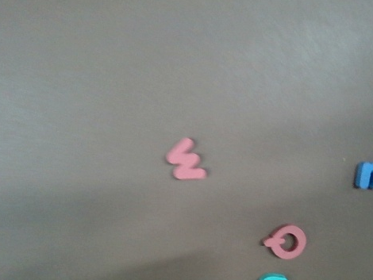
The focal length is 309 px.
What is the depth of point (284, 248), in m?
0.289
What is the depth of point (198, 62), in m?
0.249
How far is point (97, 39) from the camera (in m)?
0.237
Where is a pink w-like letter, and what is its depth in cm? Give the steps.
Location: (187, 159)
Endpoints: (176, 144), (192, 178)
Apparent size = √((192 - 176)² + (178 - 144)²) = 38 px
Real size ≈ 3.1 cm
Depth = focal length × real size / apparent size = 309 × 3.1 / 38 = 25.2 cm
